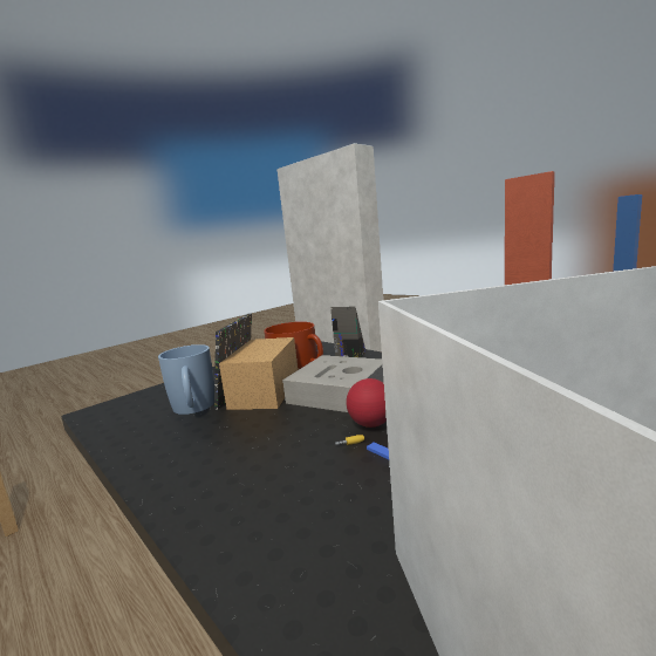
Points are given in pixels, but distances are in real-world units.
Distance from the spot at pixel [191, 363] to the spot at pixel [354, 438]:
279 millimeters
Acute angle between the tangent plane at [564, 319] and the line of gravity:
0°
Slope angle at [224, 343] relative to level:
79°
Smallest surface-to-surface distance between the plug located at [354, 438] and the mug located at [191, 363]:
230 millimeters
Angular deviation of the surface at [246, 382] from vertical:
0°
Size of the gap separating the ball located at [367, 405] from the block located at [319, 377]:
7 millimeters
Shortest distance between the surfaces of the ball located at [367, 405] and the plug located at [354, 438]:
17 millimeters
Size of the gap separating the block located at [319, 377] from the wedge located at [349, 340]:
100 millimeters
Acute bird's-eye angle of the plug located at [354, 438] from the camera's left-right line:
14°
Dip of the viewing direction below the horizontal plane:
13°
